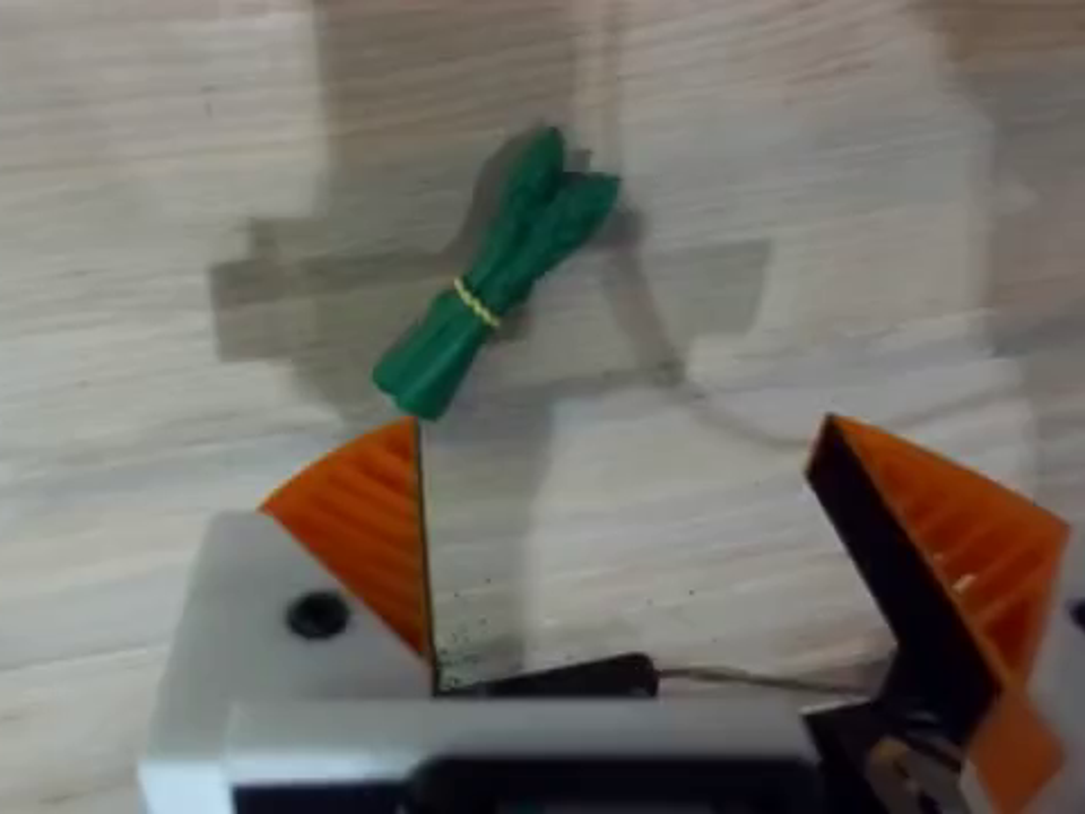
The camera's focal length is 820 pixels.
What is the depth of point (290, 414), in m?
0.28
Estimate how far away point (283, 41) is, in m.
0.23
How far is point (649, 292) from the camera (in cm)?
28.3
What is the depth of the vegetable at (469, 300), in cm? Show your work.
Real size ≈ 8.7 cm
Endpoints: (391, 397), (573, 172)
Size in the image = √((573 - 391)² + (397 - 172)²) = 289 px
Distance from the camera = focal length · real size / size in the image = 820 · 8.7 / 289 = 24.7 cm
